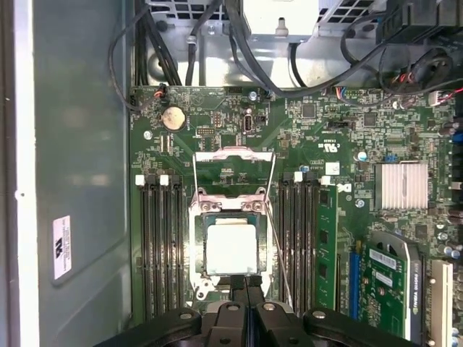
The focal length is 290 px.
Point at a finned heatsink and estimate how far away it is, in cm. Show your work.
Position in the image: (401, 189)
Edge pixels: (375, 186), (427, 186)
Span in the image = 427 - 375 = 52 px
Physical span ≈ 4.8 cm
Depth = focal length · physical span / span in the image = 290 · 4.8 / 52 = 26.8 cm
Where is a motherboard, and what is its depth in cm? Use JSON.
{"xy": [315, 194], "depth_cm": 25.9}
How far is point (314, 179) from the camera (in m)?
0.258
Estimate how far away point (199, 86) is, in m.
0.259
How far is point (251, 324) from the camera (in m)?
0.112
